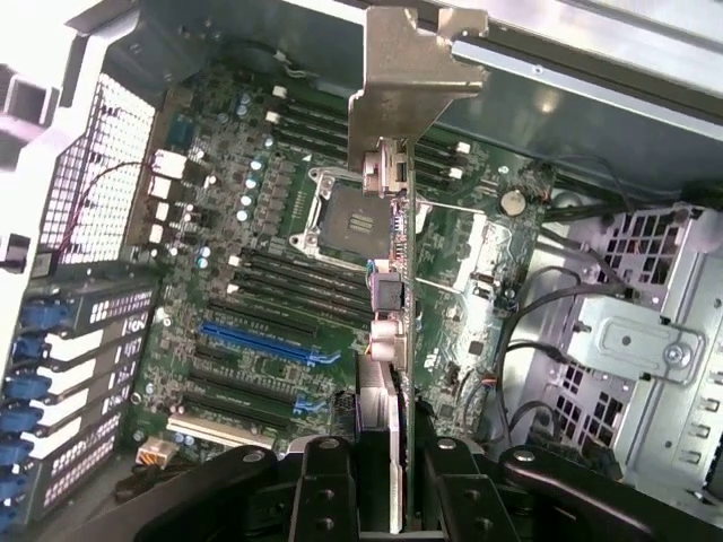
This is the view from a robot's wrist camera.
Input: Estimate the real-world distance between the point at [595, 302] and the drive cage located at [643, 339]. [mm]
Output: Roughly 42 millimeters.
Input: Please tell me whether the drive cage located at [643, 339] or the green motherboard located at [226, 226] is farther from the camera.
Output: The green motherboard.
Input: What distance separates the gpu located at [397, 339] from the camera? [mm]
Output: Roughly 139 millimeters.
Input: At what distance from the camera does the point at [643, 395] appear? [mm]
Output: Roughly 296 millimeters.
Input: How far is the point at [393, 394] from where the picture was taken? [mm]
Output: Roughly 129 millimeters.
Input: the point at [595, 302] further from lens than the point at [599, 254]
Output: Nope.
